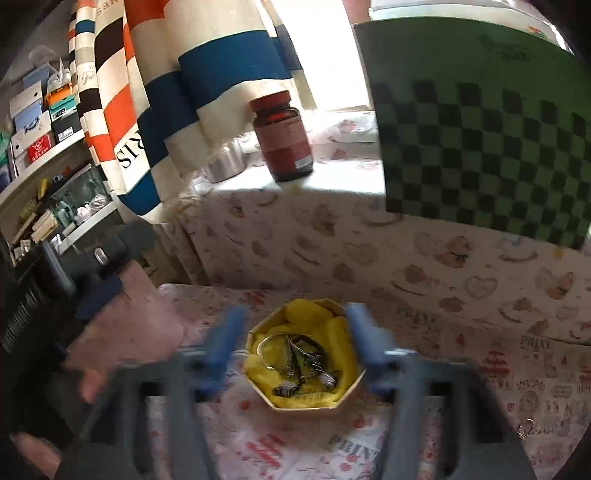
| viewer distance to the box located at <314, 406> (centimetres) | 15.3 |
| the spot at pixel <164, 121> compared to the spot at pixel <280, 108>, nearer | spot at pixel <164, 121> |
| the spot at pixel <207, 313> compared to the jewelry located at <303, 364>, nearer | jewelry located at <303, 364> |
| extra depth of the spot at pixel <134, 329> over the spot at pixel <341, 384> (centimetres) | 4.0 |
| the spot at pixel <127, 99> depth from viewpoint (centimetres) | 21.9 |
